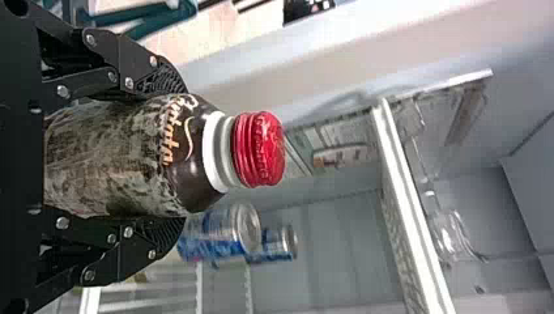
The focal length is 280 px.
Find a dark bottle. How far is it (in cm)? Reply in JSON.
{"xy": [150, 157], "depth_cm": 12.8}
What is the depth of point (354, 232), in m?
0.531
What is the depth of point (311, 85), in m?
0.242
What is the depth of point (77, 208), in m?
0.150
